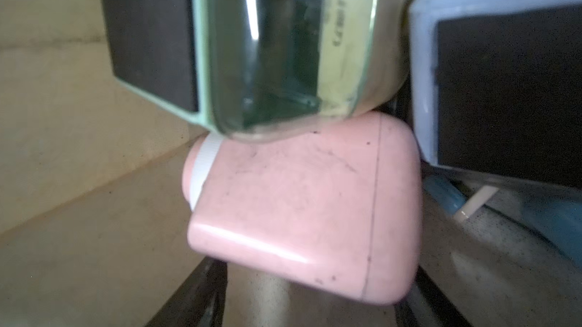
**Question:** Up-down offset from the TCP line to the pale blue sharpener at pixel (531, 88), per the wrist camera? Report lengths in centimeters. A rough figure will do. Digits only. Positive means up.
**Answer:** 7

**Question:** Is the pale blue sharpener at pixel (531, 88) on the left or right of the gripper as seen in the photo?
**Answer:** right

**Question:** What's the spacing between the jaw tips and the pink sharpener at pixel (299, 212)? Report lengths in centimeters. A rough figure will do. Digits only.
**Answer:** 4

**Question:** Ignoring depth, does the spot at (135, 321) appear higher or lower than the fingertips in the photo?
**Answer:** lower

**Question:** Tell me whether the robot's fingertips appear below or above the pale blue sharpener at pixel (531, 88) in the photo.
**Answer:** below

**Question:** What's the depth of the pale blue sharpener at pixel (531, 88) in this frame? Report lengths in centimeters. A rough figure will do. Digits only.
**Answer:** 5

